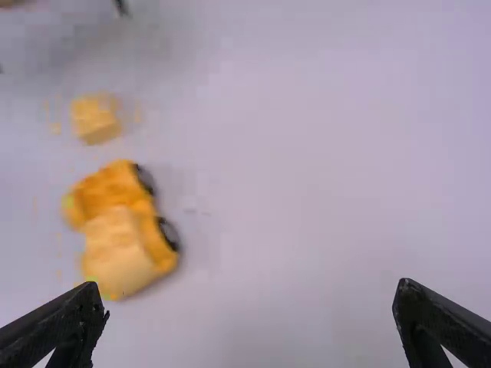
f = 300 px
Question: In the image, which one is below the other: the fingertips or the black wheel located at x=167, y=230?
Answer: The fingertips appear below the black wheel located at x=167, y=230 in the image.

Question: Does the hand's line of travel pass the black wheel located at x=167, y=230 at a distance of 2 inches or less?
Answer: no

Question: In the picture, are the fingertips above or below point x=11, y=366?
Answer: In the picture, the fingertips are above point x=11, y=366.

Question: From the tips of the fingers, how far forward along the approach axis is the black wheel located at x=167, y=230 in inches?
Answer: The fingertips would come level with the black wheel located at x=167, y=230 after a forward move of 4 inches.

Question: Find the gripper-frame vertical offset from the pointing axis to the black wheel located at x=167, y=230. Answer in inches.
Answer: For the arm to point straight at the black wheel located at x=167, y=230, its up/down shift in the end effector's frame is 2 inches down.

